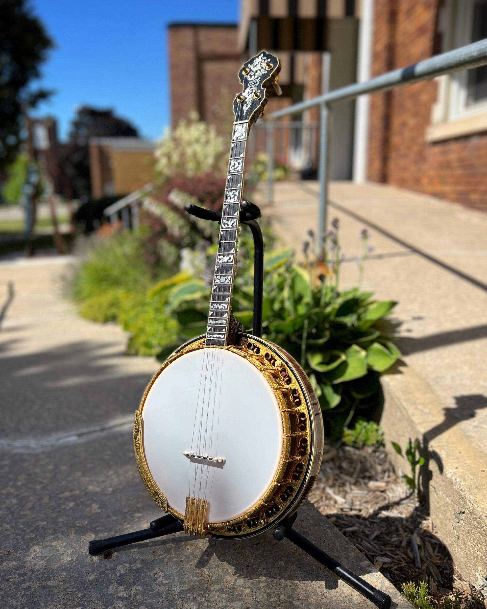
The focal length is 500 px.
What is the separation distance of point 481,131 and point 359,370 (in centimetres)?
400

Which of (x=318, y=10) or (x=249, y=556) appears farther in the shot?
(x=318, y=10)

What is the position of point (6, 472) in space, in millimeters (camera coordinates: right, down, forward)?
(-984, 698, 2079)

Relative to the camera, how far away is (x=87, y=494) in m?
1.91

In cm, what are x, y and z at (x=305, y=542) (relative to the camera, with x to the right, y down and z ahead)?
(18, 70, 147)

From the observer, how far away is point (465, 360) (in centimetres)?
222

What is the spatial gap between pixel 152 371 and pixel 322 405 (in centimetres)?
153

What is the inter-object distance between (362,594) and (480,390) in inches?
39.0

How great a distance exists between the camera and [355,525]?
1865mm

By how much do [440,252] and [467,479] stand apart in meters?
2.55

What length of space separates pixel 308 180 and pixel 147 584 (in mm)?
11115

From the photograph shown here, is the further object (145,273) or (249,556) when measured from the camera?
(145,273)

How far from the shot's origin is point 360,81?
9.51 metres

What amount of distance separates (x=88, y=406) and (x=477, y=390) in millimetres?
2011

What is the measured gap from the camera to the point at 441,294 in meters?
2.97

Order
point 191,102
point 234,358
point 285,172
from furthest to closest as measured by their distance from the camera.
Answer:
point 191,102
point 285,172
point 234,358

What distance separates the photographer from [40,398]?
2965 millimetres

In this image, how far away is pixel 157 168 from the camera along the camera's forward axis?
7.09 m

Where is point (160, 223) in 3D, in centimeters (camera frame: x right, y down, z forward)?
(-95, -93, 573)

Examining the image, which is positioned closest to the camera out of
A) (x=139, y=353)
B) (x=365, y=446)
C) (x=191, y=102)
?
(x=365, y=446)

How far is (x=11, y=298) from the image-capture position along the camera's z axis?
22.8 feet

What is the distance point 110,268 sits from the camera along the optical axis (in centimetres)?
643

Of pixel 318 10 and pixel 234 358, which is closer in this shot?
pixel 234 358
